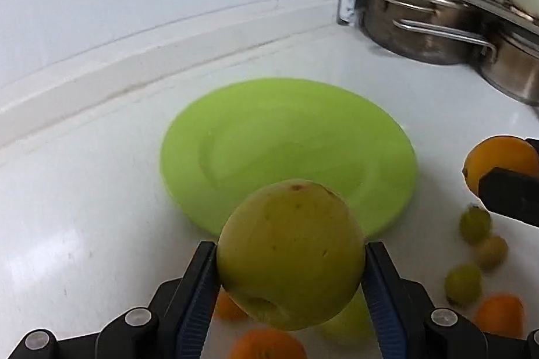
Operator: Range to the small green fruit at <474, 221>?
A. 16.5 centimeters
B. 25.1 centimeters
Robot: B.
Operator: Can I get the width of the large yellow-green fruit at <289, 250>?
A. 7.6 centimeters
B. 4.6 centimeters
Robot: B.
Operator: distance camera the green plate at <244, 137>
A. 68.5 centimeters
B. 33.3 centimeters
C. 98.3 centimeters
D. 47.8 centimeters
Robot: B.
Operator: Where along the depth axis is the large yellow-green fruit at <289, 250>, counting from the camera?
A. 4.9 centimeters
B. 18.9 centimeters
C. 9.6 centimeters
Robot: C.
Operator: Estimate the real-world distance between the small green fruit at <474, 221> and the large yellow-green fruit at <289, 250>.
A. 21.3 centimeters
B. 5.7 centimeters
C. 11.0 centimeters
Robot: A.
